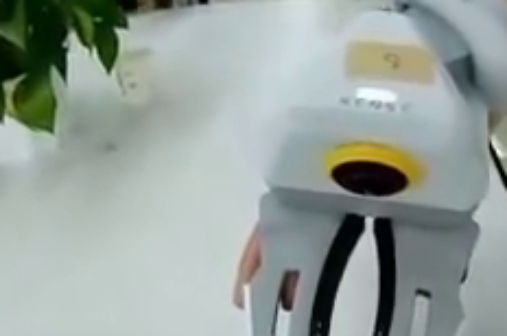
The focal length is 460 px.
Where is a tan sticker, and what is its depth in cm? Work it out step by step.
Pixel: (372, 60)
Edge pixels: (345, 57), (432, 65)
Span in pixels = √((432 − 345)² + (65 − 57)²) = 87 px
Actual span ≈ 2.5 cm
Distance = focal length × actual span ÷ span in pixels = 460 × 2.5 ÷ 87 = 13.2 cm
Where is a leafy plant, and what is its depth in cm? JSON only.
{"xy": [9, 9], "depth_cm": 37.2}
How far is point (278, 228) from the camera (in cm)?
18.1
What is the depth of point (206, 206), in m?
0.45
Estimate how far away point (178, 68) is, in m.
0.86
